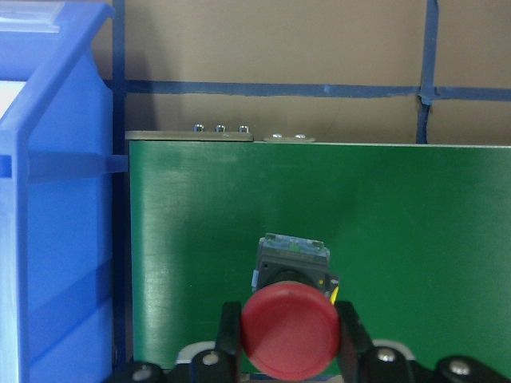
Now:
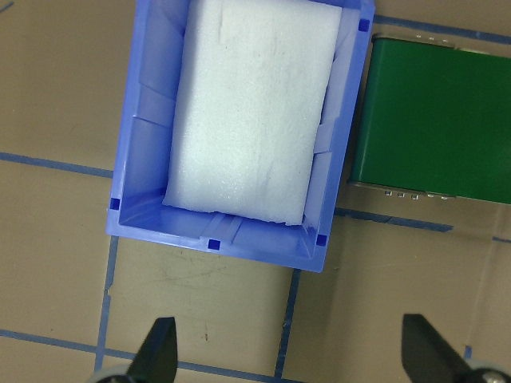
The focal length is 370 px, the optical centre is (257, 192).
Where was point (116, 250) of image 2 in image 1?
out of view
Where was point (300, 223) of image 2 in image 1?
out of view
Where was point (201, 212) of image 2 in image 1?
out of view
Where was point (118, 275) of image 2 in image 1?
out of view
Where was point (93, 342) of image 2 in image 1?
out of view
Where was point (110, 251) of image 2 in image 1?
out of view
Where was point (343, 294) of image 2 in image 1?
out of view
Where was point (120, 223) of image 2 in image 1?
out of view
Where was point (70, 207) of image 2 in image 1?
out of view
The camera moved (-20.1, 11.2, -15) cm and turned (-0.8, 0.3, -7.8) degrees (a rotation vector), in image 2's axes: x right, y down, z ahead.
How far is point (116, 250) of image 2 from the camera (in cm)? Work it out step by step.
In image 1: out of view, so can't triangulate
Depth ≈ 48.0 cm
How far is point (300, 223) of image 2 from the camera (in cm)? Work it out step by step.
In image 1: out of view, so can't triangulate
Depth ≈ 43.8 cm
